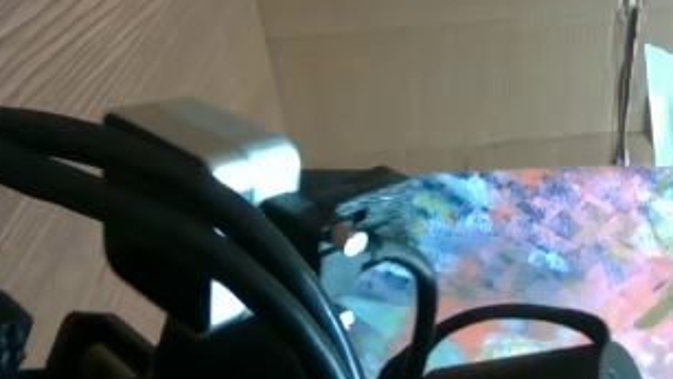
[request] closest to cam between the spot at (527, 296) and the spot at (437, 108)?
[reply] spot at (437, 108)
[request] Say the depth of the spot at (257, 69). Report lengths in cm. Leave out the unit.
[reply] 83.8
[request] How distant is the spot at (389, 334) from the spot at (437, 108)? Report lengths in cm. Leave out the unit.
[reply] 48.1
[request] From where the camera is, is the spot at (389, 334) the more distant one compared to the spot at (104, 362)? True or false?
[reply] true
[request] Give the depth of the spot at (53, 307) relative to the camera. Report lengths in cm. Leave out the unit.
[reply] 42.3
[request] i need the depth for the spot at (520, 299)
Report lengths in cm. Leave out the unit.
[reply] 114.3
